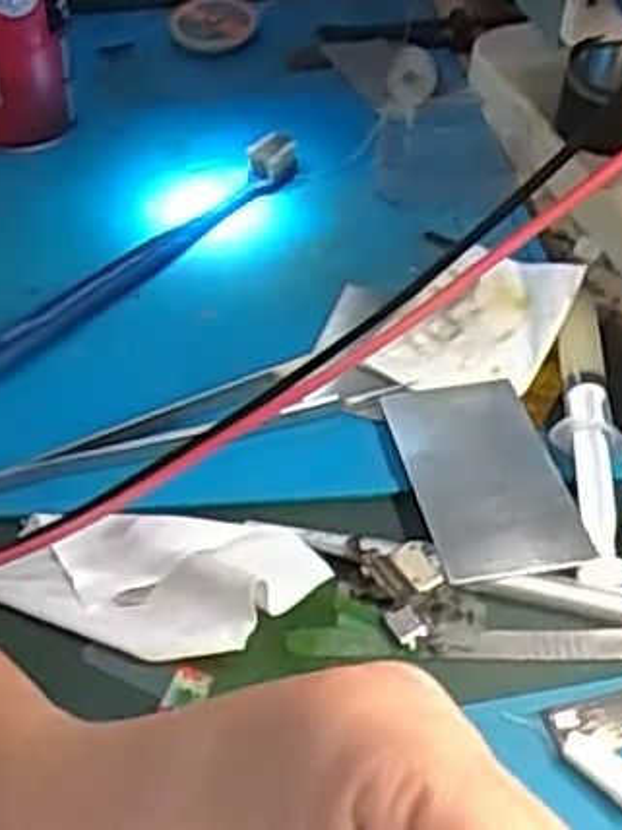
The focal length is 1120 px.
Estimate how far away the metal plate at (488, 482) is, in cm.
35.1
